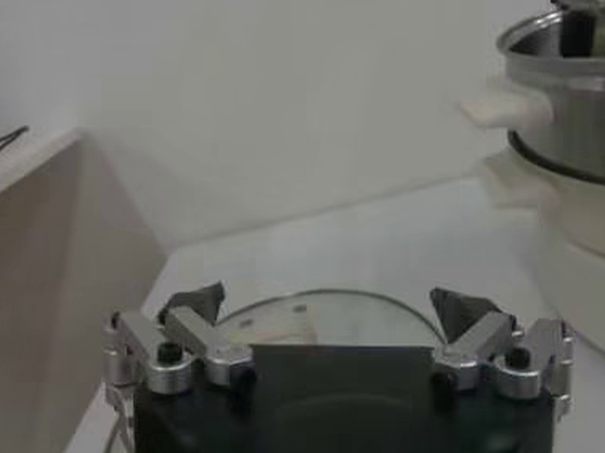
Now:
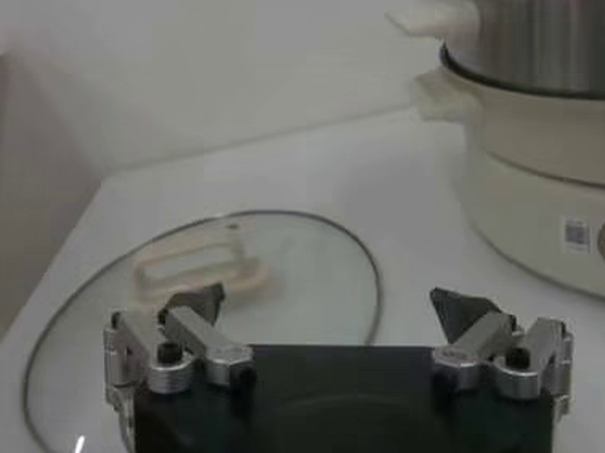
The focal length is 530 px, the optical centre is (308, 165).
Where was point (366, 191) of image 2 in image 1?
[434, 269]
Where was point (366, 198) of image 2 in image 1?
[435, 276]
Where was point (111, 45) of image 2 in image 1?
[179, 126]
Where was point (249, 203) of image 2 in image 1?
[315, 280]
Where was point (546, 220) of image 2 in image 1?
out of view
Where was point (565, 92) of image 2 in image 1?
out of view
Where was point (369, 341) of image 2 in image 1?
hidden
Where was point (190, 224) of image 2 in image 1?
[257, 303]
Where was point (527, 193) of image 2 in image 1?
out of view
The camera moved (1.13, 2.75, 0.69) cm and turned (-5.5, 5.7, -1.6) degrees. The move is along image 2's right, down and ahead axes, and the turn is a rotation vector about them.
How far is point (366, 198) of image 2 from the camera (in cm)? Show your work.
In image 1: (435, 276)
Lens distortion: small
Without the rotation = (435, 276) rotated by (5.5, -5.7, 1.6) degrees = (377, 225)
Parallax in y = 225 - 198 = 27 px
Pixels from centre = 225 - 165 = 60 px
Depth = (focal length * move down - pixels from centre * move ahead) / parallax = (530 * 2.75 - 60 * 0.69) / 27 = (1457.5 - 41.4) / 27 = 1416.1 / 27 = 52.4 cm
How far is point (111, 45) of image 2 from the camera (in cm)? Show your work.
In image 1: (179, 126)
Lens distortion: small
Without the rotation = (179, 126) rotated by (5.5, -5.7, 1.6) degrees = (121, 68)
Parallax in y = 68 - 45 = 23 px
Pixels from centre = 68 - 165 = -97 px
Depth = (focal length * move down - pixels from centre * move ahead) / parallax = (530 * 2.75 - (-97) * 0.69) / 23 = (1457.5 - (-66.93)) / 23 = 1524.43 / 23 = 66.3 cm
